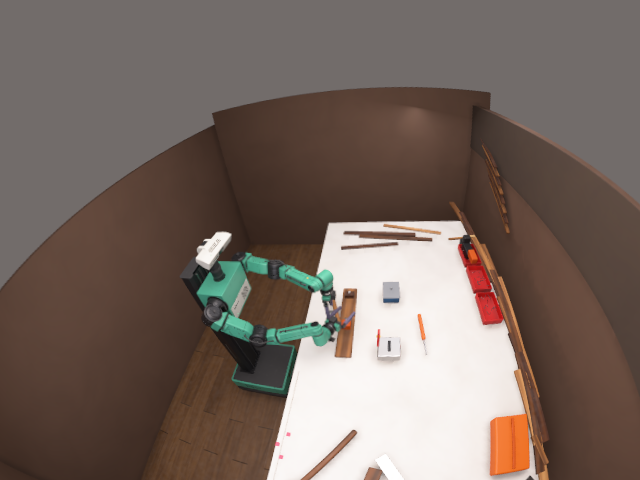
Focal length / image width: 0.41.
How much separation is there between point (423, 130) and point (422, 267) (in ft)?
4.72

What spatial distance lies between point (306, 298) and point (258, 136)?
180.3cm

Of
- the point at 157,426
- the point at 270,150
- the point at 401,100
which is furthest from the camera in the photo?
the point at 270,150

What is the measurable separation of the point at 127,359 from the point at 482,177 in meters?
3.38

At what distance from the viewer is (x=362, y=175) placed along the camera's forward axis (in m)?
2.71

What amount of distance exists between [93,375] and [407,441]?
6.187 feet

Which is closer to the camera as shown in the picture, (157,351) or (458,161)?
(157,351)

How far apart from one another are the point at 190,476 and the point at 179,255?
1.92 meters

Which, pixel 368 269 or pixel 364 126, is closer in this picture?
pixel 368 269

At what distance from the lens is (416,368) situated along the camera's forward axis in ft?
3.77

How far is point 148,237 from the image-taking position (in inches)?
69.14

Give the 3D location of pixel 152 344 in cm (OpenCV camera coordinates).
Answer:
(-136.1, 84.9, 169.3)

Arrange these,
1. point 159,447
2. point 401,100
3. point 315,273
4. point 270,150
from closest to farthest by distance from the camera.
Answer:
point 159,447
point 401,100
point 270,150
point 315,273

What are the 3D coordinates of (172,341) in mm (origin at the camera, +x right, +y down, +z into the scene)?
(-1310, 902, 1935)

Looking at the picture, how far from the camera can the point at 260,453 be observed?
4.651ft

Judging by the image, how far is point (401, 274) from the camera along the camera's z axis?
5.592 feet

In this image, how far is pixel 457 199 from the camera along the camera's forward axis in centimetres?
266.6

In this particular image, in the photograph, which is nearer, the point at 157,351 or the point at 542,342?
the point at 542,342

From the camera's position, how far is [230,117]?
250.5cm

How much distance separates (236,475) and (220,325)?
132.3 centimetres

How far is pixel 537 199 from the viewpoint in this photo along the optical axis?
1.21m

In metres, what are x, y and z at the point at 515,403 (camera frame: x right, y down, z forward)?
(0.958, 0.801, 0.839)

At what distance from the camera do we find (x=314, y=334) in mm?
1157
